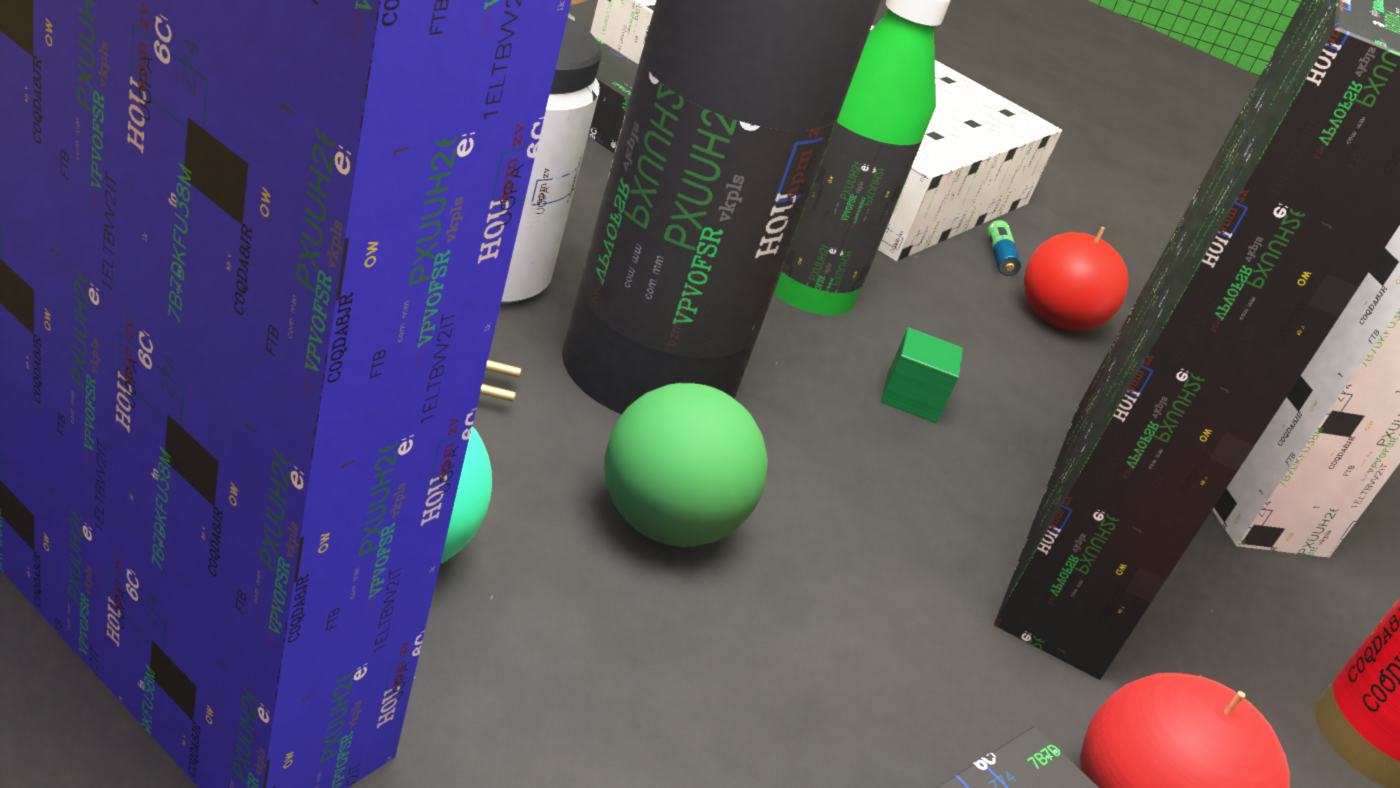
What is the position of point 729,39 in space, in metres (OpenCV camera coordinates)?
(0.011, -0.137, 0.520)

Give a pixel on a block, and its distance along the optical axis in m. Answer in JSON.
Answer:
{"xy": [922, 375], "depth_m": 0.679}

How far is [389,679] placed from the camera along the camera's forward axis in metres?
0.403

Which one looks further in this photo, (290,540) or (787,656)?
(787,656)

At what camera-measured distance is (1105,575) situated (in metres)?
0.542

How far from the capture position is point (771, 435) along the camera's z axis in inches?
25.29

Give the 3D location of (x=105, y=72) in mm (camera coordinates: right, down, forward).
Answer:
(-140, -76, 316)

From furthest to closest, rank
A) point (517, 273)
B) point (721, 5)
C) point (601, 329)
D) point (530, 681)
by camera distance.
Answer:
1. point (517, 273)
2. point (601, 329)
3. point (721, 5)
4. point (530, 681)

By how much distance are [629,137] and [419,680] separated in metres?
0.243

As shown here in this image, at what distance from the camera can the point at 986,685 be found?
0.544 metres

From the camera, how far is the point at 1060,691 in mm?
553

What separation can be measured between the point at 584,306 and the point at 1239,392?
284mm

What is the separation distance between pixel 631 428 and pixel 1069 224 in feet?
1.741

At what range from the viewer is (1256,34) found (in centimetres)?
371.4

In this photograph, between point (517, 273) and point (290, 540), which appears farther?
point (517, 273)

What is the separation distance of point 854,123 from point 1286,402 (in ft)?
0.833

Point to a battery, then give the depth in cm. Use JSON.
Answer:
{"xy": [1004, 248], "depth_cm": 85.8}

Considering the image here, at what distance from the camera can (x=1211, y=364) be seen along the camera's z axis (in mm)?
486

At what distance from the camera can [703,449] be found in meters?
0.518
